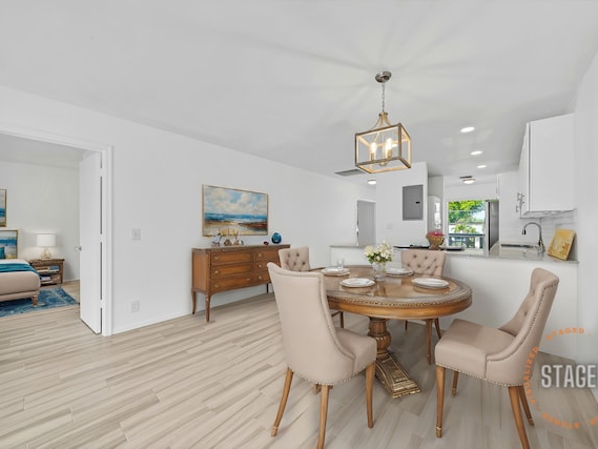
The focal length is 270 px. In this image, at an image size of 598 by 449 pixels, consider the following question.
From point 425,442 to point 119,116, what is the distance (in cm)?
402

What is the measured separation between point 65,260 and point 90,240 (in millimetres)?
3717

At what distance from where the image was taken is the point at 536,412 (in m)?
1.69

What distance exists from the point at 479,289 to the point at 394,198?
2.63 m

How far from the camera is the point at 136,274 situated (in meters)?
3.30

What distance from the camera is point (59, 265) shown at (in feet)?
18.5

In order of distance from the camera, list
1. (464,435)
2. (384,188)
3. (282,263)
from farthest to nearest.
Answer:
(384,188)
(282,263)
(464,435)

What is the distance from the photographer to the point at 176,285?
3654 millimetres

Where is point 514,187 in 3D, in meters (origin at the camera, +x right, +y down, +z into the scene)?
(4.80, -0.82, 5.74)

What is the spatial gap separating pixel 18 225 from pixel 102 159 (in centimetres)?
416

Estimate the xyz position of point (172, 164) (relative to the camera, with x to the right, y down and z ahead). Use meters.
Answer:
(-1.68, -0.80, 3.63)

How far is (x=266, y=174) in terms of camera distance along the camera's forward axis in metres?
4.87

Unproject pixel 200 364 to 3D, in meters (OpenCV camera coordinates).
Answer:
(-0.88, 1.25, 2.43)

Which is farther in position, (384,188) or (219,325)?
(384,188)

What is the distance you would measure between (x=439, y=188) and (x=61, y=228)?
8.44 meters

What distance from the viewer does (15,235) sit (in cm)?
541

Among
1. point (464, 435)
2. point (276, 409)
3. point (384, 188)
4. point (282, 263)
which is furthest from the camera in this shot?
point (384, 188)

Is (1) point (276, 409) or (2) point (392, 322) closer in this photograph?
(1) point (276, 409)

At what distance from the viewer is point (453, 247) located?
352 centimetres

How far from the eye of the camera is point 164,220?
3564 millimetres

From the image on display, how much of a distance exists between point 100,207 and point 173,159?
40.7 inches

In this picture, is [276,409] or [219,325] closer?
[276,409]

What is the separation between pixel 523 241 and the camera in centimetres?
571
